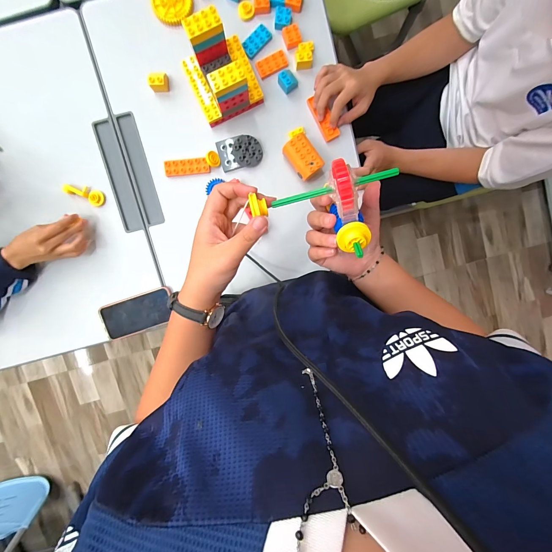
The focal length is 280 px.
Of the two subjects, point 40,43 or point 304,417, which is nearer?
point 304,417

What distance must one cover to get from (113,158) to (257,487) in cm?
66.3

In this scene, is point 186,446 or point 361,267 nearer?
point 186,446

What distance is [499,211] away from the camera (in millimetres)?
1237

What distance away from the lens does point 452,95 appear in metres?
0.667

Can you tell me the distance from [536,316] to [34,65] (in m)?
1.907

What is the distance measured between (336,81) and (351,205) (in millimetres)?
422

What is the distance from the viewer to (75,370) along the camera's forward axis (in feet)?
4.149

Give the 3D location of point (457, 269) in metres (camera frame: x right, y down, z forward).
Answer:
(0.815, -0.029, 1.260)

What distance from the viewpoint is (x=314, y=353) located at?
232 mm

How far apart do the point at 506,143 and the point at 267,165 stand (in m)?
0.529

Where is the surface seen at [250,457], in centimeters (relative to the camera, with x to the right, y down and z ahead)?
(-1.6, 11.0, 17.0)

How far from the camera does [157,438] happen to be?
20.4cm

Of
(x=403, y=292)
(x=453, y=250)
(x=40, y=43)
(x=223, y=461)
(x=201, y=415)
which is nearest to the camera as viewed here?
(x=223, y=461)

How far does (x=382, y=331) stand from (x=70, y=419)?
161.2 centimetres

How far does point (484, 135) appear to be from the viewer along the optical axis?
66.9 cm

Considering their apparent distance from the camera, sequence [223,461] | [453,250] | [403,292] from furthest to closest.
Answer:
[453,250] → [403,292] → [223,461]

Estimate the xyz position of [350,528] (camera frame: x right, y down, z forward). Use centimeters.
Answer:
(3.7, 12.6, 13.9)

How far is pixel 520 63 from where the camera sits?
53.6 cm

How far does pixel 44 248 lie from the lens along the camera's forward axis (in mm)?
527

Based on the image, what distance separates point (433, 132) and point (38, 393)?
5.943ft

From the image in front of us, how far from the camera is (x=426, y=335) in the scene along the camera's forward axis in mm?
206
